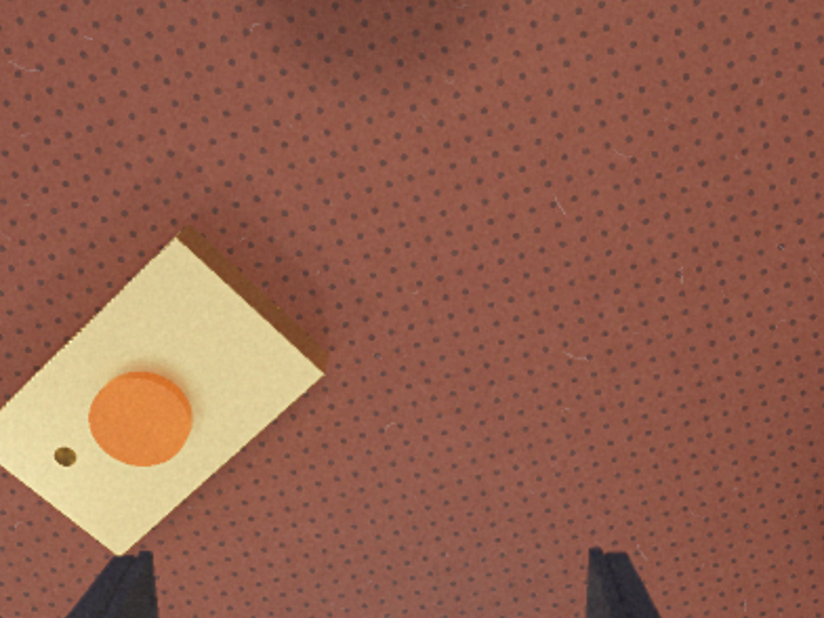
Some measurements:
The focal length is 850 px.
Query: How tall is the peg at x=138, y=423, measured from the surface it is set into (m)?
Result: ~0.006 m
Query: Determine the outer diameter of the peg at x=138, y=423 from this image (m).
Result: ~0.038 m
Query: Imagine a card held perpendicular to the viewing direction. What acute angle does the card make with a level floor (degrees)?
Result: ~20 deg
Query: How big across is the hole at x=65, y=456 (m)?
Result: ~0.009 m
